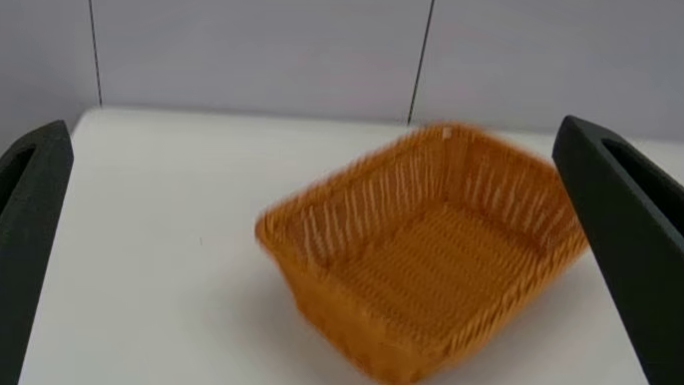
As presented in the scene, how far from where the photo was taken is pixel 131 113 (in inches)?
30.64

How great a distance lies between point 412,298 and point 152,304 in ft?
0.744

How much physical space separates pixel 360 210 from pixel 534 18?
342 mm

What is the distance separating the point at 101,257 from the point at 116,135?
212 millimetres

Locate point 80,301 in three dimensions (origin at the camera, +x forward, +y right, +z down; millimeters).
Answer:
(531, -223, 93)

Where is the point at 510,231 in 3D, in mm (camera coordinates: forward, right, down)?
(666, 165, 39)

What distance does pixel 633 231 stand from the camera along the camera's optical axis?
0.346 ft

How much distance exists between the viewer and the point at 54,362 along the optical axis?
1.576 feet

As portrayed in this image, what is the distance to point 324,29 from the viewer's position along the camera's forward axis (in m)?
0.752

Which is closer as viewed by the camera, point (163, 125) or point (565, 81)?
point (163, 125)

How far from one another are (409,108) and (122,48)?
0.364m

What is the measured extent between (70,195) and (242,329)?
0.249 metres

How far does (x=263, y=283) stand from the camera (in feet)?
1.901

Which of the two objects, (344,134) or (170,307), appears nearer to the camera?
(170,307)

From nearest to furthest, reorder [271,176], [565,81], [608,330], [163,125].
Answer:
[608,330]
[271,176]
[163,125]
[565,81]

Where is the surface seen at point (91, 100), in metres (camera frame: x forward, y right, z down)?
(0.783, -0.319, -0.117)

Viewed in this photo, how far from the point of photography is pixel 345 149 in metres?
0.775

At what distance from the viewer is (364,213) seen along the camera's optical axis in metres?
0.608

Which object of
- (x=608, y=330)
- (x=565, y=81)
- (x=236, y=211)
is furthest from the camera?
(x=565, y=81)

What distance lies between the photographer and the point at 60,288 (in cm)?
54.0

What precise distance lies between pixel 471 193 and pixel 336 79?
227 millimetres

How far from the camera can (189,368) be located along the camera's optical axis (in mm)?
496

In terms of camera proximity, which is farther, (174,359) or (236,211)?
(236,211)
